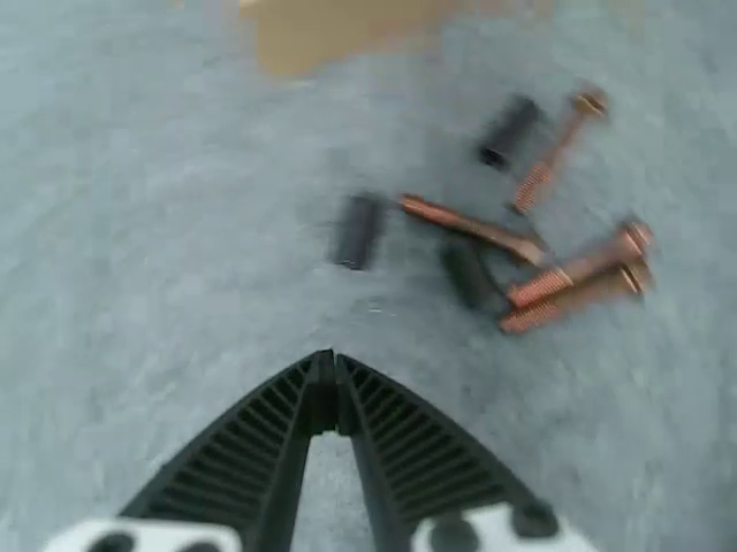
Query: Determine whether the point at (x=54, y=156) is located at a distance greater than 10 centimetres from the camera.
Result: yes
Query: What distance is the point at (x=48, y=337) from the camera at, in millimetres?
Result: It's 261 millimetres away.
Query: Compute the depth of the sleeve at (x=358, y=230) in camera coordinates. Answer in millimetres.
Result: The camera is 251 millimetres from the sleeve at (x=358, y=230).
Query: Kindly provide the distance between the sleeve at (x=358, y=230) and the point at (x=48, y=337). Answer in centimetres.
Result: Roughly 16.4 centimetres.
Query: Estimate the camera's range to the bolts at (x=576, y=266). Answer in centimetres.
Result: 25.4 centimetres or so.
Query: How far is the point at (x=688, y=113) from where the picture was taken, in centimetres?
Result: I'd estimate 27.5 centimetres.
